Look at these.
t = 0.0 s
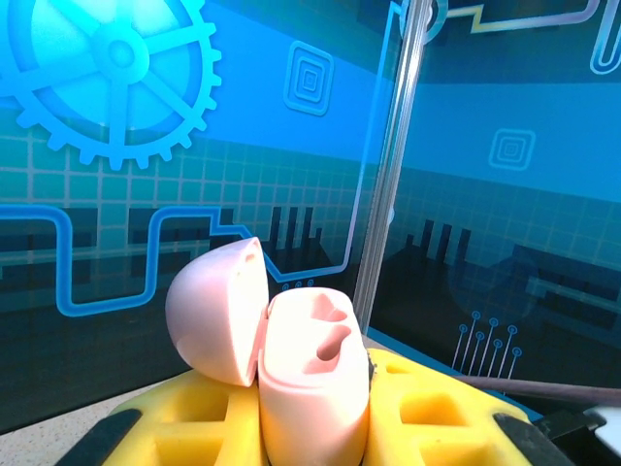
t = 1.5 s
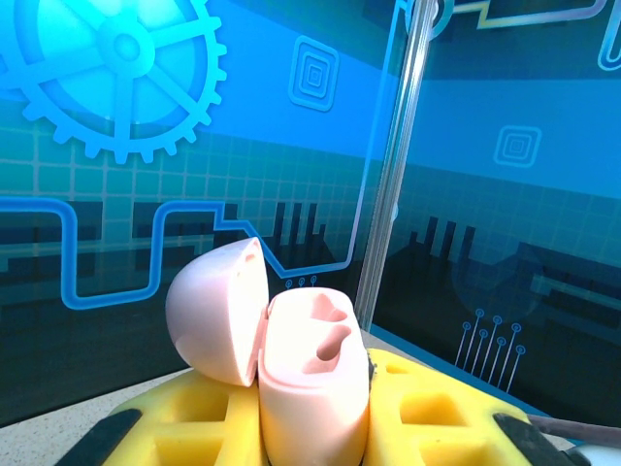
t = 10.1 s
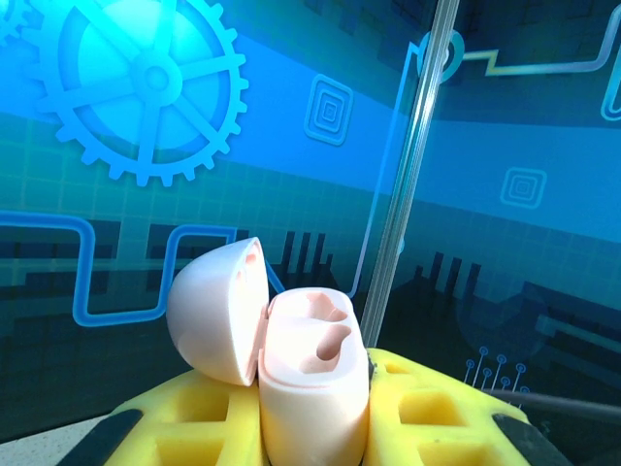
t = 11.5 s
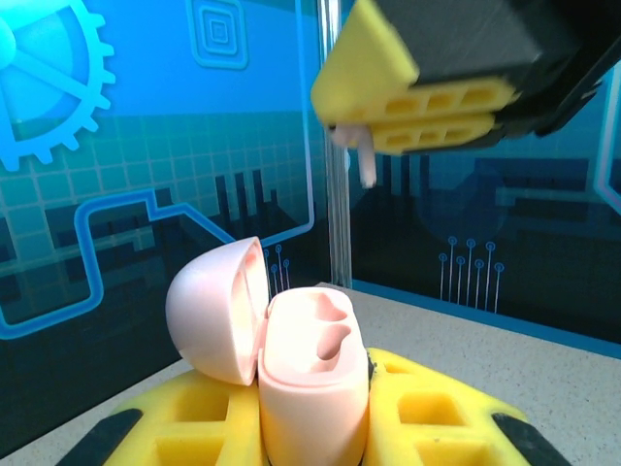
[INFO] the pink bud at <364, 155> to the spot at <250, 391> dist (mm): 99
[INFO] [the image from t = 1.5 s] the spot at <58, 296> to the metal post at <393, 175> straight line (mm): 701
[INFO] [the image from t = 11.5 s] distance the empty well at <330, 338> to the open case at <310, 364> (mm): 8
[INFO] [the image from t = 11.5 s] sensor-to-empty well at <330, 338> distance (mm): 75
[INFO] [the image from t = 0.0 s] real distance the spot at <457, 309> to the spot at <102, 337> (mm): 681
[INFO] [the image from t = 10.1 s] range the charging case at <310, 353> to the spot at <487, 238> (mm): 810
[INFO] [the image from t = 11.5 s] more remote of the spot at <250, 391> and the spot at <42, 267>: spot at <42, 267>
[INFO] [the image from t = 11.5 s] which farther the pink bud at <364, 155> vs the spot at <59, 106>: spot at <59, 106>
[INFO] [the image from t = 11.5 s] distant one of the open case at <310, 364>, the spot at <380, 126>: spot at <380, 126>
